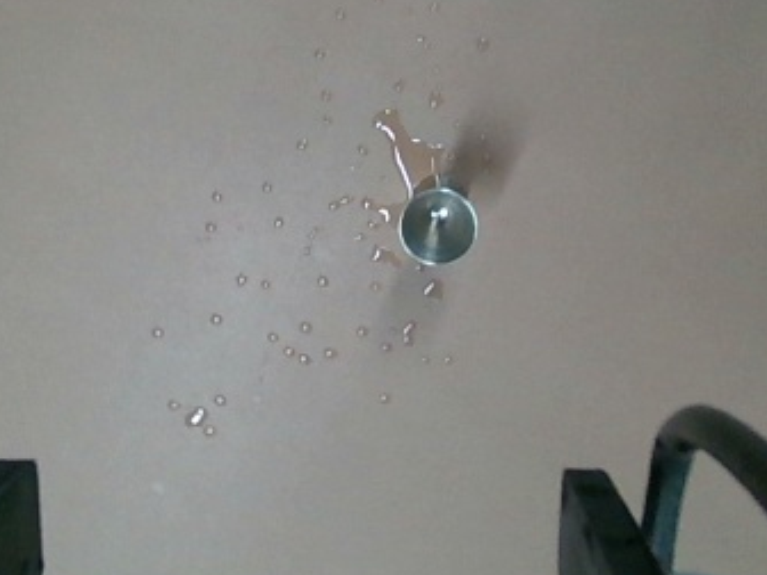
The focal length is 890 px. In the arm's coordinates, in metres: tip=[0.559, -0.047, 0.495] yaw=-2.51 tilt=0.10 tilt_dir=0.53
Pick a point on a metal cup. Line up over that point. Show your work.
Metal cup: at (437, 222)
Spot straight below the gripper: (406, 224)
Offset right in the image ≈ 0.019 m
Offset up in the image ≈ 0.001 m
Image right, in the arm's axes = (cos(yaw), sin(yaw)) = (cos(-2.51), sin(-2.51)) = (-0.807, -0.590)
Image up, in the arm's axes = (-sin(yaw), cos(yaw)) = (0.590, -0.807)
Move = offset right * image right + offset up * image up = 0.019 * (-0.807, -0.590) + 0.001 * (0.590, -0.807) = (-0.015, -0.012) m
New position = tip + move = (0.559, -0.047) + (-0.015, -0.012) = (0.544, -0.059) m
Length of the move = sqrt((-0.015)^2 + (-0.012)^2) = 0.019 m
Lined up before the move (within 0.02 m)? 0.019 < 0.02, so yes
